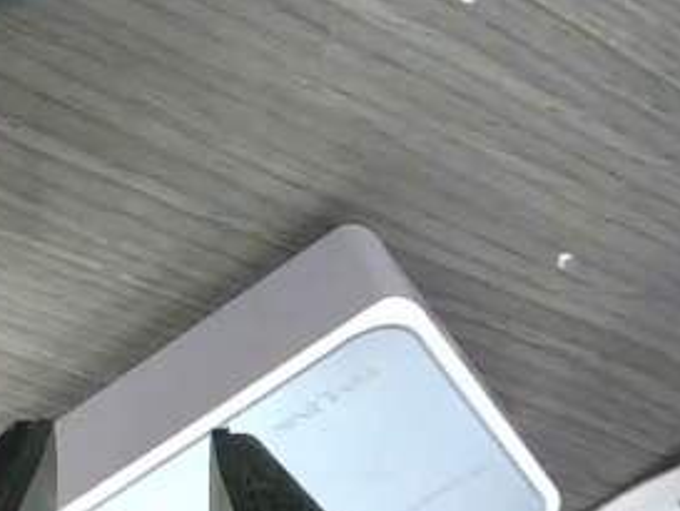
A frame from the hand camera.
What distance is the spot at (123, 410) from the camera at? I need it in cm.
Approximately 17.8 cm.

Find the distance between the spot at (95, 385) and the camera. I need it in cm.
Approximately 18.4 cm.

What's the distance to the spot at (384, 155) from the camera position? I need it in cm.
Approximately 17.7 cm.

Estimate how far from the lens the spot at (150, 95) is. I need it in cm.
Approximately 15.9 cm.

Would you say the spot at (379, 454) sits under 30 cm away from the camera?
Yep.

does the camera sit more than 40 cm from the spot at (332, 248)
Nope.

